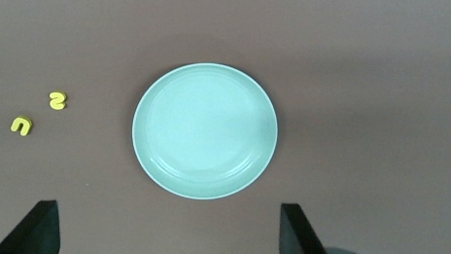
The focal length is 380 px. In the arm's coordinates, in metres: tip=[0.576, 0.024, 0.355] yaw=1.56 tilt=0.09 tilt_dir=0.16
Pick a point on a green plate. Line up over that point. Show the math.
Green plate: pixel (203, 130)
Where the gripper would land: (182, 67)
Gap right in the picture: about 0.028 m
Gap up in the picture: about -0.095 m
Picture right, in the arm's axes = (cos(yaw), sin(yaw)) = (cos(1.56), sin(1.56)) = (0.011, 1.000)
Picture up, in the arm's axes = (-sin(yaw), cos(yaw)) = (-1.000, 0.011)
Move = gap right * picture right + gap up * picture up = 0.028 * (0.011, 1.000) + (-0.095) * (-1.000, 0.011) = (0.095, 0.027) m
New position = tip + move = (0.576, 0.024) + (0.095, 0.027) = (0.671, 0.051) m
Length of the move = sqrt(0.095^2 + 0.027^2) = 0.099 m
Lined up already (within 0.02 m)? 0.099 >= 0.02, so no
